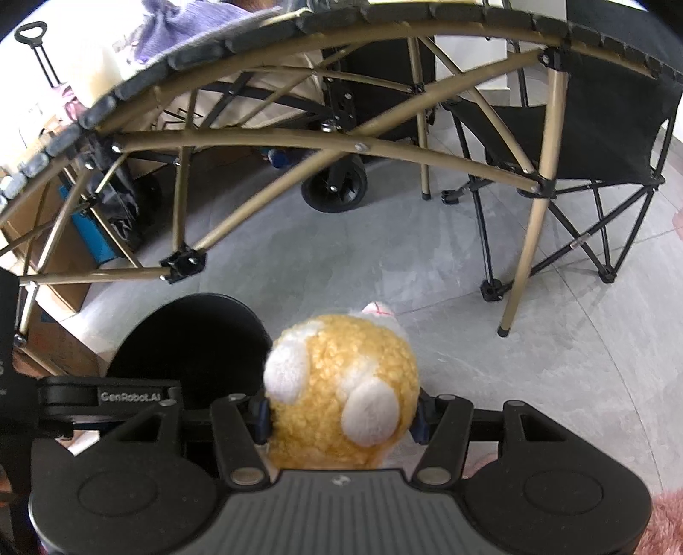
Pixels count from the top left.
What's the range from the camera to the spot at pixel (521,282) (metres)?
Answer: The range from the camera to the spot at pixel (521,282) is 0.404 m.
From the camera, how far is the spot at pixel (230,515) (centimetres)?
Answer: From the viewpoint of this photo, the spot at pixel (230,515) is 4.3 cm away.
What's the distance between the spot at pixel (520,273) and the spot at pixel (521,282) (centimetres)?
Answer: The distance from the spot at pixel (520,273) to the spot at pixel (521,282) is 1.7 cm.
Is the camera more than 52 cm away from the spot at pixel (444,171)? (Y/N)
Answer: Y.
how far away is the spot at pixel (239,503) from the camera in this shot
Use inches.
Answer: Along the camera's viewing axis, the spot at pixel (239,503) is 1.8 in out.
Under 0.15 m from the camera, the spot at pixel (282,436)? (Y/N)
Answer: Y.
